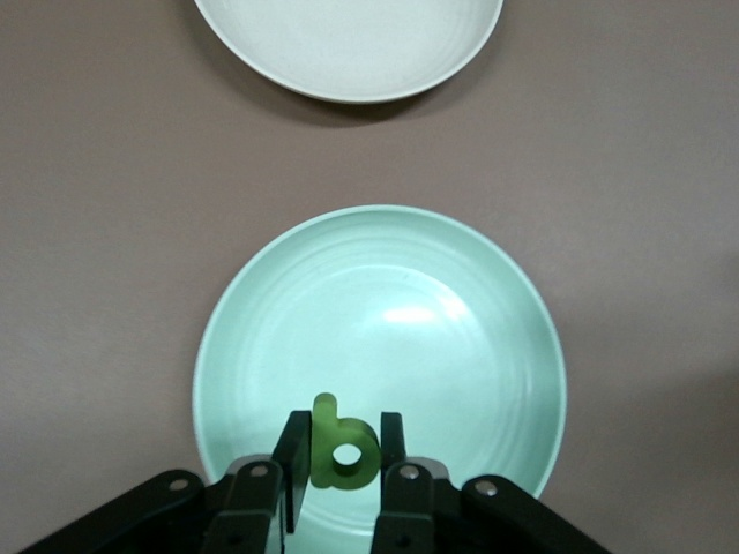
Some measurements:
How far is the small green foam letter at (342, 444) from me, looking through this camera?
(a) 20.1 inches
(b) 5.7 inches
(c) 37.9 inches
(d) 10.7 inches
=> (b) 5.7 inches
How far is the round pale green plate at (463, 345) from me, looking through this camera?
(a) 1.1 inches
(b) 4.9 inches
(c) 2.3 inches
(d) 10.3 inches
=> (d) 10.3 inches
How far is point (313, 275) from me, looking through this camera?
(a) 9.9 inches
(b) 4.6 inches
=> (a) 9.9 inches
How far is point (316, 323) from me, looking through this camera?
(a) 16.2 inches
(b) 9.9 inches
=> (b) 9.9 inches
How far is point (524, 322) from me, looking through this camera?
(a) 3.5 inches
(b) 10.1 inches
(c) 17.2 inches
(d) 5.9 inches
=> (b) 10.1 inches
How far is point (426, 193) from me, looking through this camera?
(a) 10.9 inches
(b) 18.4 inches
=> (a) 10.9 inches
